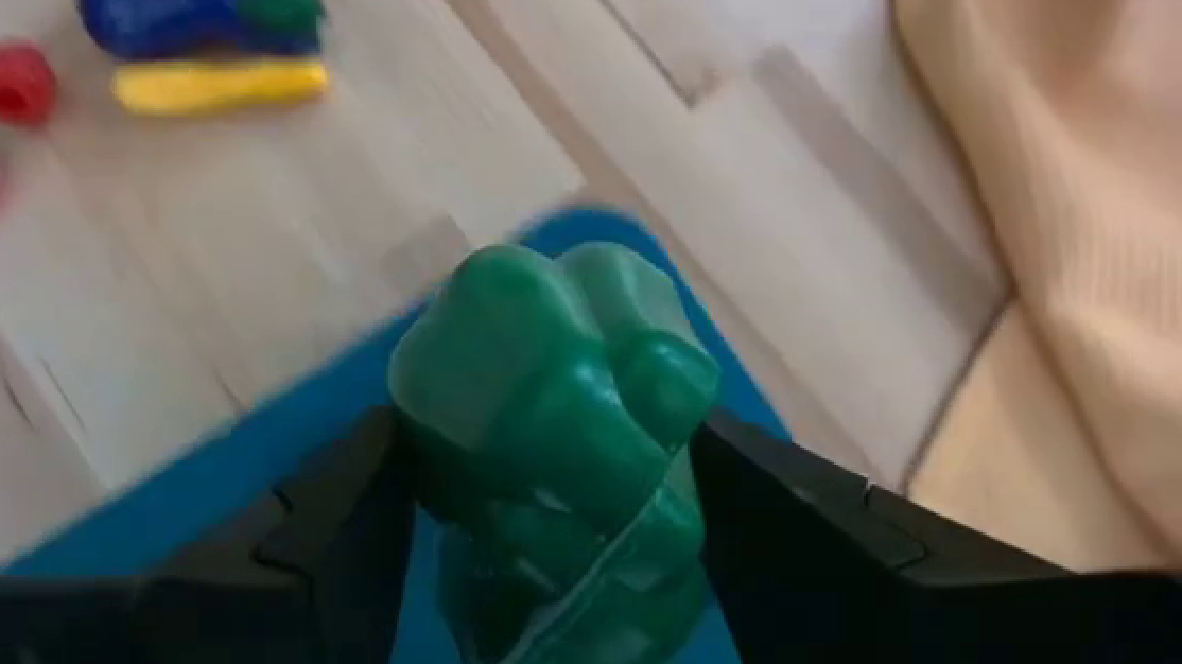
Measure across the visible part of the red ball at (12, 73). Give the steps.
True size ≈ 2.6 cm
Opposite edges: (12, 41), (12, 124)
Size in pixels = 124 - 41 = 83 px
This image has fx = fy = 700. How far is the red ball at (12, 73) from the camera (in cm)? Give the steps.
Distance = focal length · true size / size in pixels = 700 · 2.6 / 83 = 21.9 cm
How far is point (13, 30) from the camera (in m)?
0.23
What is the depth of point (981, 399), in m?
0.22
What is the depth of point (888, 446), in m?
0.22
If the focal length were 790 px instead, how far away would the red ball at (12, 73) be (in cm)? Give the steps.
Distance = focal length · true size / size in pixels = 790 · 2.6 / 83 = 24.7 cm
